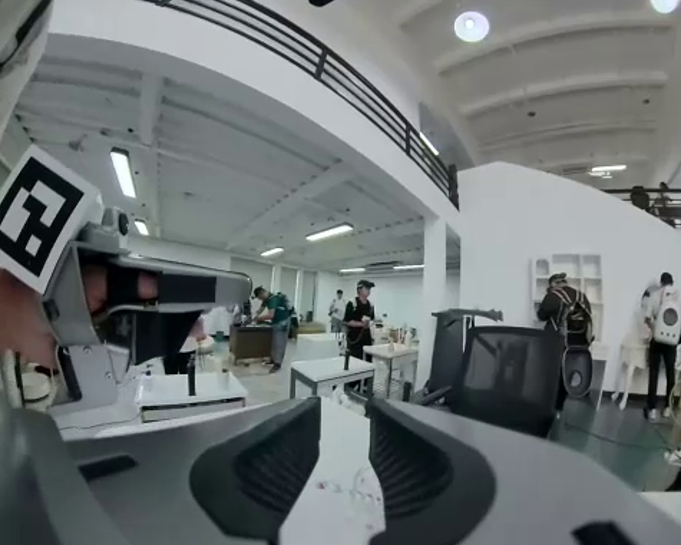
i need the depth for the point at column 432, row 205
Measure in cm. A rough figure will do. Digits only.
286
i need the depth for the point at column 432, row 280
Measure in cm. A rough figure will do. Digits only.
300
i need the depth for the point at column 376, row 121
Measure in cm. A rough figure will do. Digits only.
245
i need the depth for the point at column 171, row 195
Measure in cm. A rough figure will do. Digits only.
316
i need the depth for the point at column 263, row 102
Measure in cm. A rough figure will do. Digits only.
133
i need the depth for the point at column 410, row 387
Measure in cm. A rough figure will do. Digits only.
232
